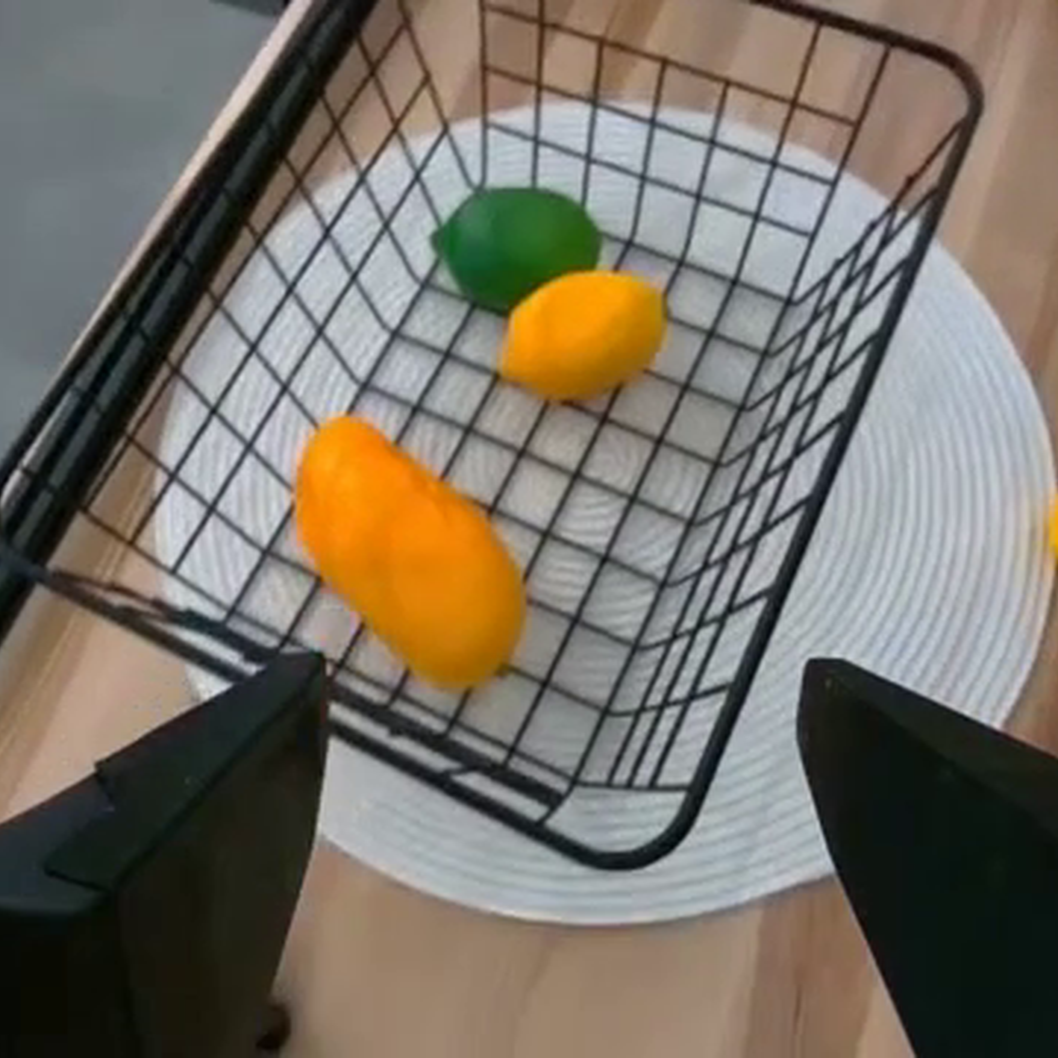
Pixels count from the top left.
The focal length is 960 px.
**Drawing a vertical divider line midway between the lemon and the mango, which side of it is the mango on, right or left?
[A] right [B] left**
[B] left

**Passing an item from the spot of the mango to the spot of the lemon, which image direction does it move: left or right?
[A] right [B] left**
[A] right

